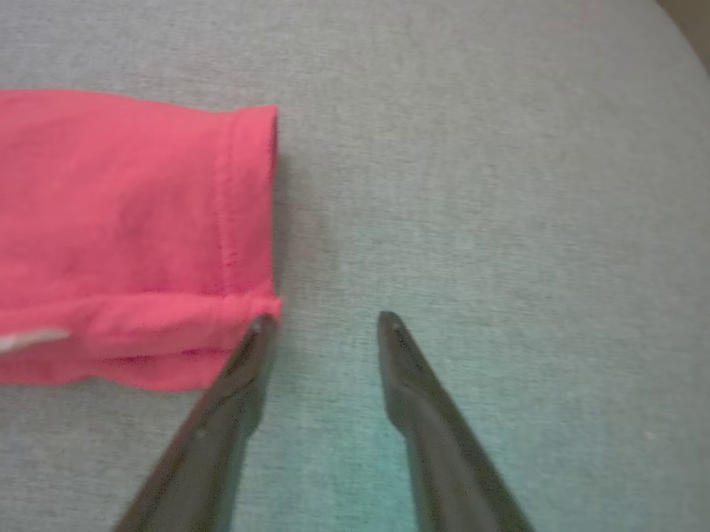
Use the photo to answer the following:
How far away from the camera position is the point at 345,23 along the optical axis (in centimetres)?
20.4

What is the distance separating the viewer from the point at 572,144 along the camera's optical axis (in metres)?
0.197

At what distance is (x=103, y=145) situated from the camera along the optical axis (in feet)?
0.406

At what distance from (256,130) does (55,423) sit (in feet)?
0.400

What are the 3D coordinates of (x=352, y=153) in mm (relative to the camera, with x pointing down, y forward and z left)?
(-50, 168, 2)

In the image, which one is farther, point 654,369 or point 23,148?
point 654,369

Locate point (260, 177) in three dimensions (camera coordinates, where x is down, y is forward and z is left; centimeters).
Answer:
(-3.0, 12.3, 3.2)

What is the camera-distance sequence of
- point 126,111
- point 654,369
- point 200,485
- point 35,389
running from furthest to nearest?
point 654,369, point 126,111, point 35,389, point 200,485

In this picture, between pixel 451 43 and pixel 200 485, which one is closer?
pixel 200 485

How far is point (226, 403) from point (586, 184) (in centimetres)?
19.1

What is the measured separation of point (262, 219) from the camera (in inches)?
4.89

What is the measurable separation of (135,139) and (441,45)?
16.7 centimetres

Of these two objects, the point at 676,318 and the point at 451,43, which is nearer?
the point at 676,318

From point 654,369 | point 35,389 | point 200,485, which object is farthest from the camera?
point 654,369

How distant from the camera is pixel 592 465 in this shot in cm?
13.8

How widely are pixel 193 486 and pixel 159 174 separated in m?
0.100

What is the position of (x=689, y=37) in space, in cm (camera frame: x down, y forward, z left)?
(-20.3, 34.7, -29.7)

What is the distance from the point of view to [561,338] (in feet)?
0.503

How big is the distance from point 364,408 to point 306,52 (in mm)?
172

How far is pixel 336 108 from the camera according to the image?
0.177m

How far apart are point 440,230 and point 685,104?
0.200 metres

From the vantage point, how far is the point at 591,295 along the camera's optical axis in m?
0.164

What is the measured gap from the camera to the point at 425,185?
169 mm
